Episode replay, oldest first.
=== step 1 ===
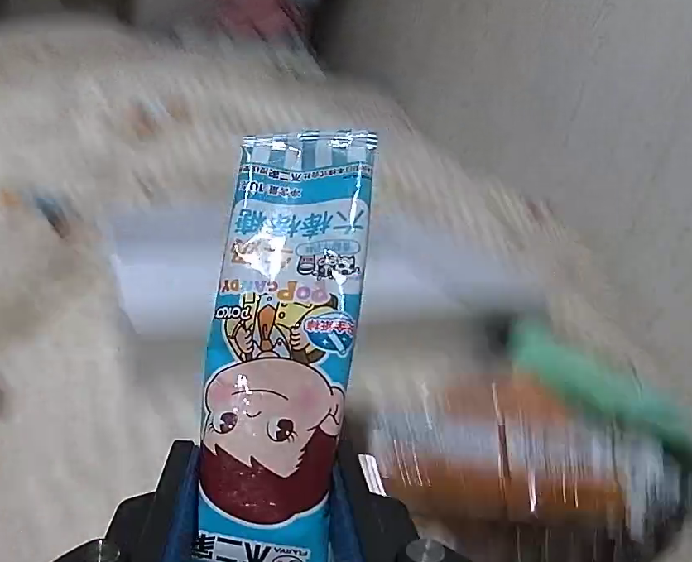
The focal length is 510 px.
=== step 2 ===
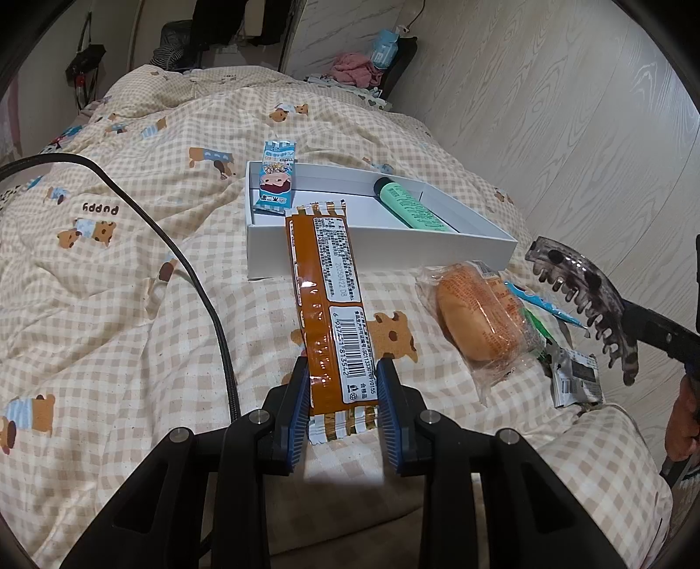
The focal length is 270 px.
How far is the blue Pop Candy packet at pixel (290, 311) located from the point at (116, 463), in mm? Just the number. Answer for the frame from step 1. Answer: 108
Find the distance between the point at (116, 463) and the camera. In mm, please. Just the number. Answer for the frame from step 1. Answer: 169
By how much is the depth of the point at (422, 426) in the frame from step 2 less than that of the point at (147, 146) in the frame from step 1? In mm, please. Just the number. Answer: 410
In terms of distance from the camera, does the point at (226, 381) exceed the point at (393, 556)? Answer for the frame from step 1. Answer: yes
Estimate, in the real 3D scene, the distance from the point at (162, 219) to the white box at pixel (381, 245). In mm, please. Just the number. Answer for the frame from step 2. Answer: 245
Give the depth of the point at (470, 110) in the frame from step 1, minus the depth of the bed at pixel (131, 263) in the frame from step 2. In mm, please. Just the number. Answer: 857
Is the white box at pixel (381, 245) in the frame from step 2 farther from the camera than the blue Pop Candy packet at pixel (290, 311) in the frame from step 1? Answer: yes
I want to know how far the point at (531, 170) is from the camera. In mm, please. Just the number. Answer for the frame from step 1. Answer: 910
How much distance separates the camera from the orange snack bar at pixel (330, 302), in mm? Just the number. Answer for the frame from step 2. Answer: 128
